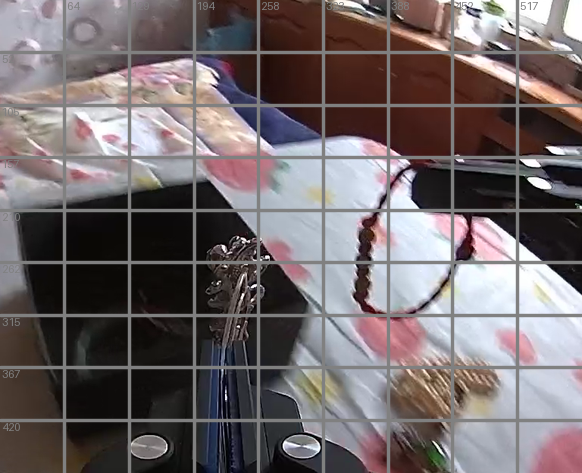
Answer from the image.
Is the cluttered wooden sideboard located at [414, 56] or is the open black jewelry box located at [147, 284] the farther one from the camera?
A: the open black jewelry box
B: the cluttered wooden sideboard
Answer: B: the cluttered wooden sideboard
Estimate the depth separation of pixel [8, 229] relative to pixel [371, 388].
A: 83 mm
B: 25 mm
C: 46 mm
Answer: C: 46 mm
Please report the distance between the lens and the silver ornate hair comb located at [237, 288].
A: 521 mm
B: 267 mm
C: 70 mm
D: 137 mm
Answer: D: 137 mm
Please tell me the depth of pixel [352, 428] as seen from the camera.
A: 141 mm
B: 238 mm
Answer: B: 238 mm
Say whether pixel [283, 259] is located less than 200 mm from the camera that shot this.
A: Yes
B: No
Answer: B: No
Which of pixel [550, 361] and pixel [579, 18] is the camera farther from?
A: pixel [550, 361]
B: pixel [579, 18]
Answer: B: pixel [579, 18]
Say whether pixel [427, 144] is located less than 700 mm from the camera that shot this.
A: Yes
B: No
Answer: B: No
